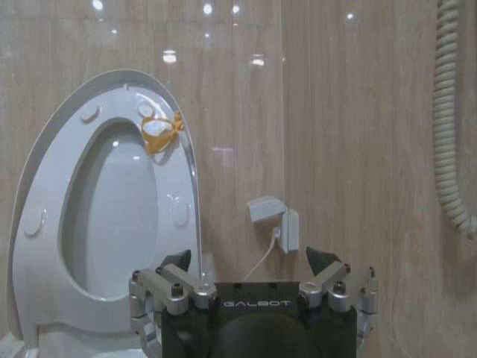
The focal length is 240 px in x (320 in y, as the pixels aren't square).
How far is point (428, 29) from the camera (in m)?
0.287
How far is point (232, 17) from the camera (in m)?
0.890
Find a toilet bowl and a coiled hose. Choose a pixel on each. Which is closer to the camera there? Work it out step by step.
Toilet bowl: at (105, 208), depth ≈ 56.2 cm
Coiled hose: at (464, 221), depth ≈ 24.6 cm
Depths: 24.6 < 56.2
Closer: coiled hose
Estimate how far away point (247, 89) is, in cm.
88.6
